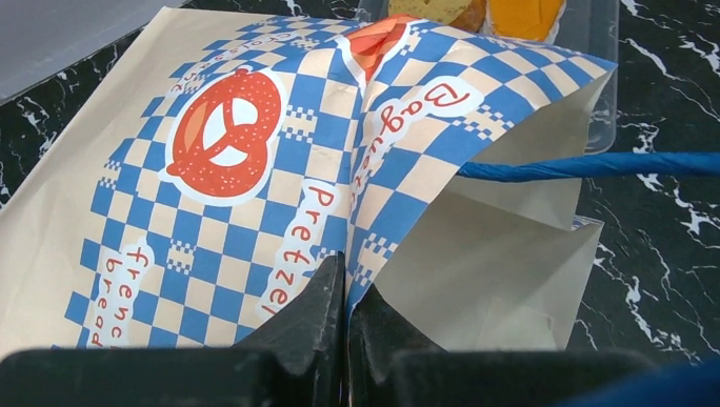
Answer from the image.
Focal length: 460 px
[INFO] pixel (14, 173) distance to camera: 42.4cm
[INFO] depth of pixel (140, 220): 18.0cm
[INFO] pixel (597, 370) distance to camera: 3.3cm
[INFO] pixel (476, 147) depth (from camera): 11.7cm
